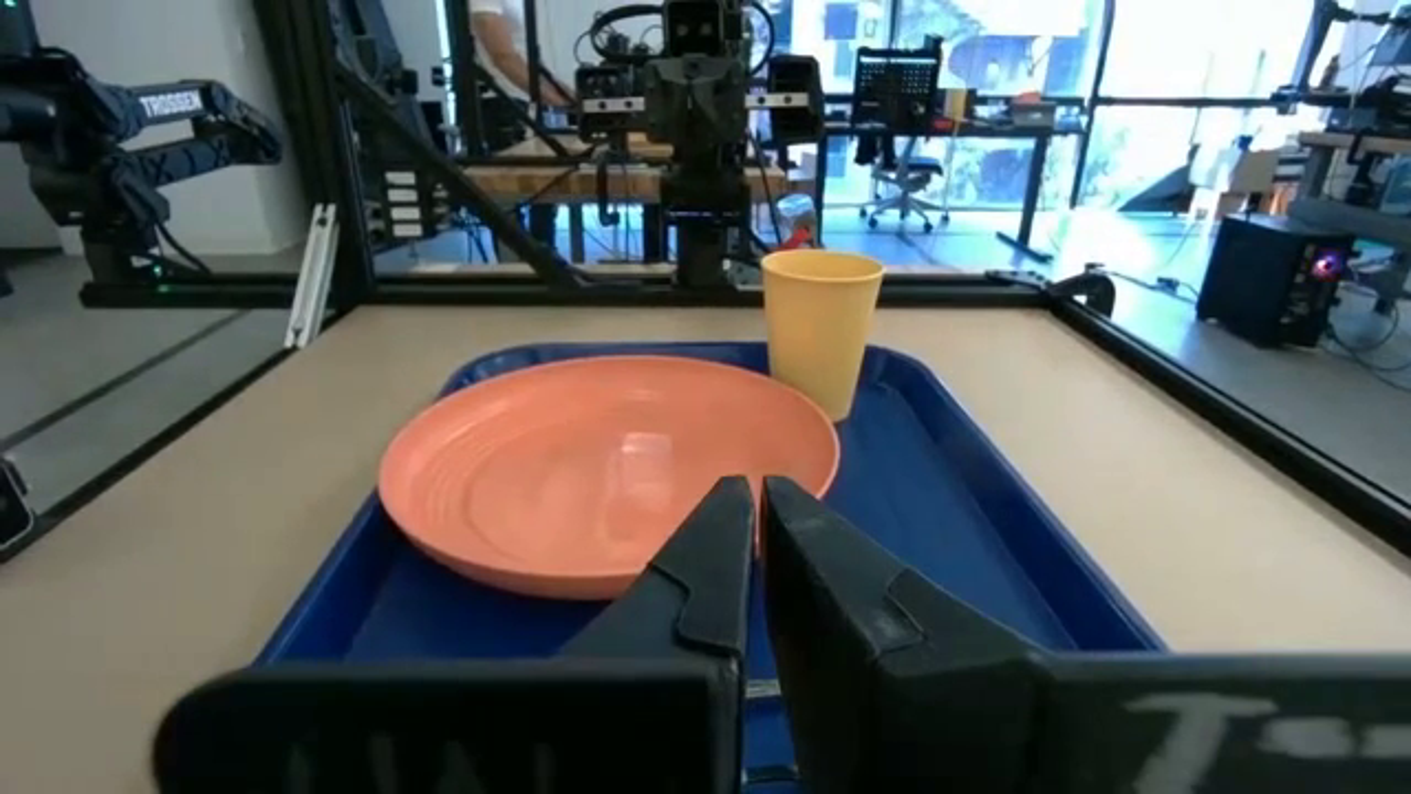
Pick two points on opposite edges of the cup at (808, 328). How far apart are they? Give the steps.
Real size ≈ 6.8 cm
Endpoints: (767, 319), (864, 341)
Size in the image = √((864 − 767)² + (341 − 319)²) = 99 px
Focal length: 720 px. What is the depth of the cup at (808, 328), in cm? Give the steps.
Distance = focal length × real size ÷ size in the image = 720 × 6.8 ÷ 99 = 49.5 cm
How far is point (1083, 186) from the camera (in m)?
4.635
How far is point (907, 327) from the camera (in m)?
0.721
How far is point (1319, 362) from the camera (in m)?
3.172
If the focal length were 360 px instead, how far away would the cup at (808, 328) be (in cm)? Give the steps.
Distance = focal length × real size ÷ size in the image = 360 × 6.8 ÷ 99 = 24.7 cm
